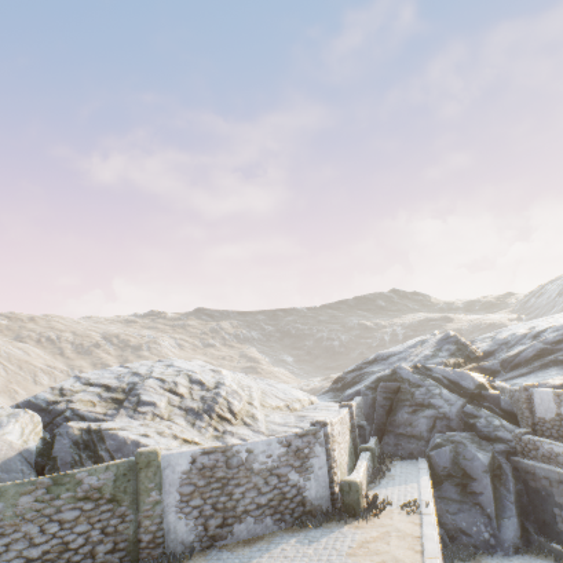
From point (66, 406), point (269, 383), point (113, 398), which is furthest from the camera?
point (269, 383)

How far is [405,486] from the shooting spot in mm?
17273

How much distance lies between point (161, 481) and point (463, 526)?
13204 millimetres

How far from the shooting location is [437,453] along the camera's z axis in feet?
65.5

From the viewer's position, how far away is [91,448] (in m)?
16.1

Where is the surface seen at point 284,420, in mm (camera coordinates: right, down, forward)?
(243, 7420, 23038)

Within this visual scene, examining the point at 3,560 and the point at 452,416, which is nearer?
the point at 3,560

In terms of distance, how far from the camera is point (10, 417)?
17166mm

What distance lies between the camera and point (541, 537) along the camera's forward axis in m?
17.4

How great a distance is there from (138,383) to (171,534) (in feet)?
38.2

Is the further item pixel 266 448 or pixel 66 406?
pixel 66 406

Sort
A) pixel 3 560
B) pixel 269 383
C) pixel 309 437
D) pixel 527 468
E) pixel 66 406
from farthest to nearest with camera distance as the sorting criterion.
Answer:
pixel 269 383 > pixel 66 406 > pixel 527 468 > pixel 309 437 > pixel 3 560

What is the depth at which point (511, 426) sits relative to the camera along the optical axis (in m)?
20.9

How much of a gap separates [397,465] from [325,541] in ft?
29.8

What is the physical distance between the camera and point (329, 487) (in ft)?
49.8

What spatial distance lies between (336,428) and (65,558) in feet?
32.2

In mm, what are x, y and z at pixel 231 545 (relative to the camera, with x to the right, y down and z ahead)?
(-1476, 8255, 13617)

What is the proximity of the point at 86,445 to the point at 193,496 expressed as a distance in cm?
490

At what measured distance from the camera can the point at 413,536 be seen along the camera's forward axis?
40.6 feet

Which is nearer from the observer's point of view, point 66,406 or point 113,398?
point 66,406

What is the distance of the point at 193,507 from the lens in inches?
542

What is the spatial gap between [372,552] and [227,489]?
4.93 m

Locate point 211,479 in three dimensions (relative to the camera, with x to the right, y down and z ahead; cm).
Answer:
(-217, 639, 1412)
